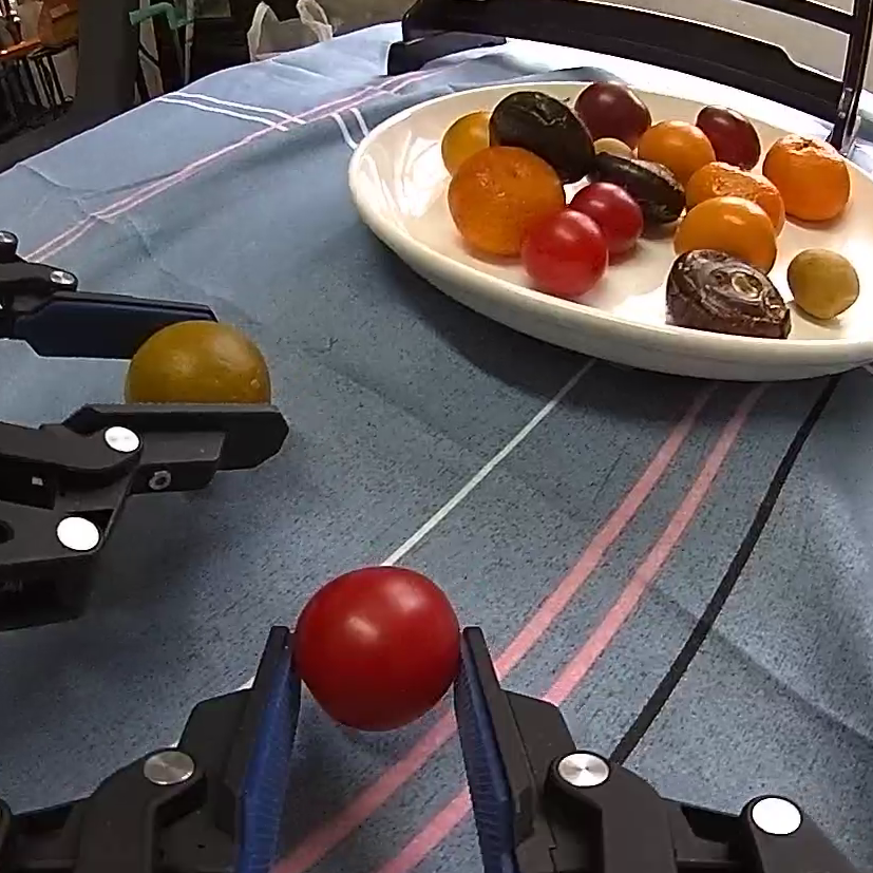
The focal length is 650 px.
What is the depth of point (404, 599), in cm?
11.2
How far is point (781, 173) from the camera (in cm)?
23.5
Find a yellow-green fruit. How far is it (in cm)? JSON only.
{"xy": [194, 361], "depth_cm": 15.5}
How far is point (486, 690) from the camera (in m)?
0.10
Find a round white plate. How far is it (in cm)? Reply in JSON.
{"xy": [400, 179], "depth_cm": 26.4}
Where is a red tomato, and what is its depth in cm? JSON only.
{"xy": [376, 642], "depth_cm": 10.6}
